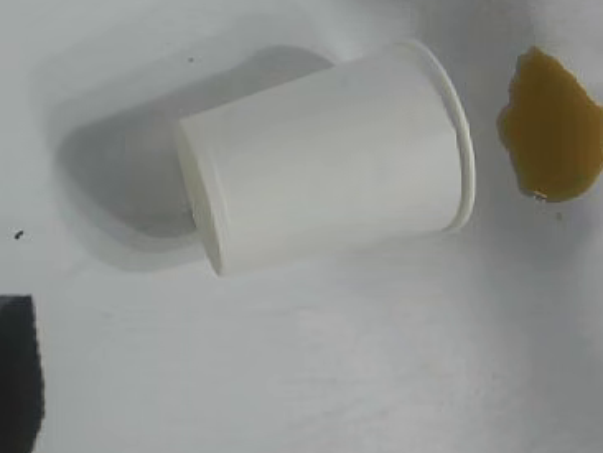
camera distance difference the point at (518, 313) vs the point at (195, 267): 2.1 in
Euclidean the point at (518, 313)–the point at (157, 409): 5.7 in
lens-to-point at (369, 315) distance: 12.3 in
the point at (157, 409) camera depth: 11.1 in
the point at (7, 60) camera depth: 10.3 in
